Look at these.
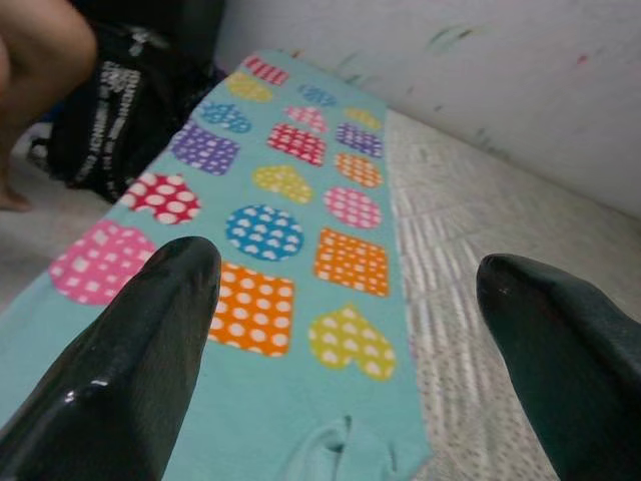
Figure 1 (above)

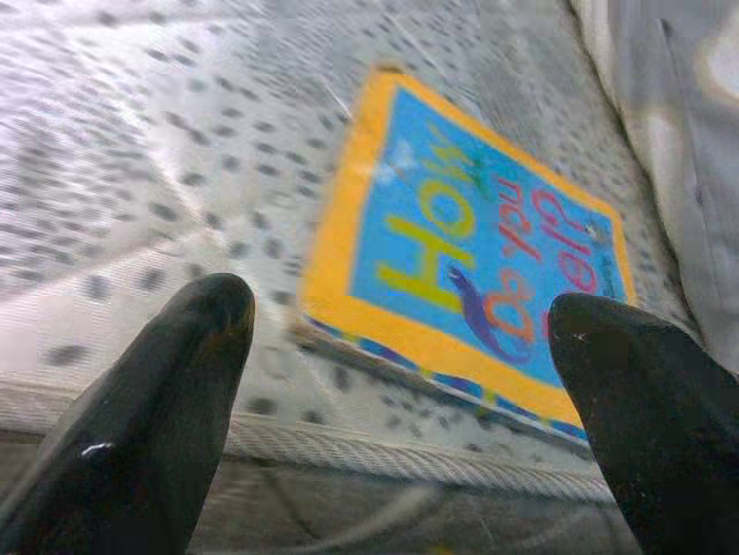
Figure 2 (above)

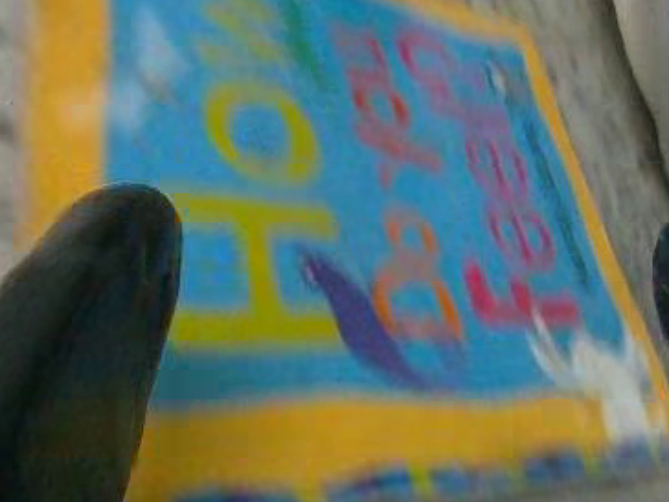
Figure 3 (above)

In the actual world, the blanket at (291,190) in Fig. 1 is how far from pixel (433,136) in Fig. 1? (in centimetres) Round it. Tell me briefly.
It's about 77 cm.
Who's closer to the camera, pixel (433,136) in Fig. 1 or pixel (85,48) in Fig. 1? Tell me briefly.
Pixel (85,48) in Fig. 1 sits closer.
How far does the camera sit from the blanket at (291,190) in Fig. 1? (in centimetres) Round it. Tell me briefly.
The blanket at (291,190) in Fig. 1 sits about 80 cm away.
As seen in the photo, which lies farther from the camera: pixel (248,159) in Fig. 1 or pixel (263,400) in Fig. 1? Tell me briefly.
The farther one is pixel (248,159) in Fig. 1.
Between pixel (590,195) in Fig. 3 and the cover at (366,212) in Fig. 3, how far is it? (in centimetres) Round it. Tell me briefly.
roughly 11 cm
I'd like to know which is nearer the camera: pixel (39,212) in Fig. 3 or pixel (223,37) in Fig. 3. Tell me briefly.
Pixel (39,212) in Fig. 3 is nearer.
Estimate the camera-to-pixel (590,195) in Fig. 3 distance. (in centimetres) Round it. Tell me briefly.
I'd estimate 26 cm.
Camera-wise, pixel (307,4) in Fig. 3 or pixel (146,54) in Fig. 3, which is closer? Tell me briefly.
Pixel (146,54) in Fig. 3 is closest.
